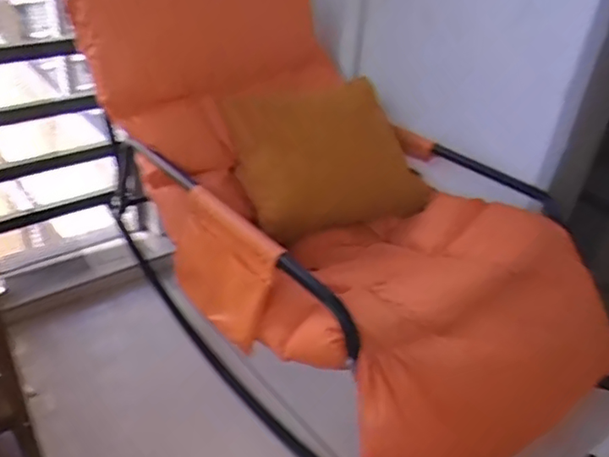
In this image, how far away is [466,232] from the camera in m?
1.201

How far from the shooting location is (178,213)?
3.975 ft

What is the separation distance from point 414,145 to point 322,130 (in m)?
0.241

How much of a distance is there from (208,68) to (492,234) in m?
0.741

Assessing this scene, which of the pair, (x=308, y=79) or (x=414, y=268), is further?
(x=308, y=79)

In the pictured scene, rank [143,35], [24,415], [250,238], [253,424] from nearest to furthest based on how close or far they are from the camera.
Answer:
[24,415] → [250,238] → [143,35] → [253,424]

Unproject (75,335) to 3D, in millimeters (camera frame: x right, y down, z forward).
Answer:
(-651, 304, 1639)

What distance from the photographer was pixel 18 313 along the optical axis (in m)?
1.601

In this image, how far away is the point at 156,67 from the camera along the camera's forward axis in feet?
4.302

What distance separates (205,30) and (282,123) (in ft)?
1.028

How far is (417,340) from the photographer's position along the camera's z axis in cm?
91.6

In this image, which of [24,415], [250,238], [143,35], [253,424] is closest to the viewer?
[24,415]

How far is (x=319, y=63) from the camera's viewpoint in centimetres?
142.6

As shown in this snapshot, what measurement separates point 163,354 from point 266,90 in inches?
31.00

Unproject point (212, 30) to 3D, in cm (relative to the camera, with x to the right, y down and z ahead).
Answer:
(-22.6, -48.8, 143.0)

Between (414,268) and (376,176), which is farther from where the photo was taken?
(376,176)

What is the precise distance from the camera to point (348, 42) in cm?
189.2

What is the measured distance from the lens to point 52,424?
1.627m

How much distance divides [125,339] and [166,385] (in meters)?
0.173

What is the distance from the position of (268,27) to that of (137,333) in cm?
90.4

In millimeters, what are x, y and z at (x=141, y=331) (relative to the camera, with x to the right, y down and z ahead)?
(-460, 290, 1635)

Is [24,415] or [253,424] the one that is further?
[253,424]

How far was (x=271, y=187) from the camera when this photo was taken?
4.519ft
